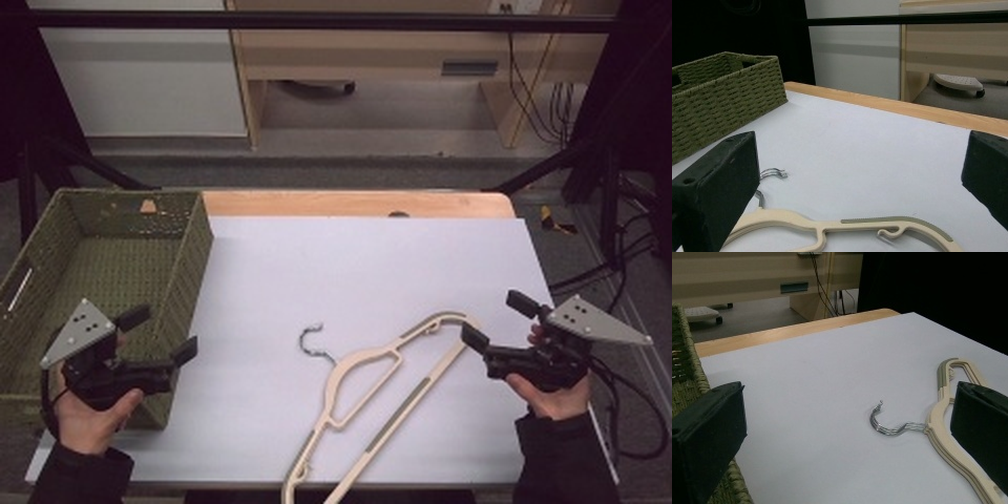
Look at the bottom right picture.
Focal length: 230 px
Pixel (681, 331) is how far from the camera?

30.5 cm

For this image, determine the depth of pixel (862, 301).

161.0 cm

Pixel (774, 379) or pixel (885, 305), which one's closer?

pixel (774, 379)

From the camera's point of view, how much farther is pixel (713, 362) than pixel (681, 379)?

6.1 cm

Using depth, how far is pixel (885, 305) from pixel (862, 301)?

16.2 cm

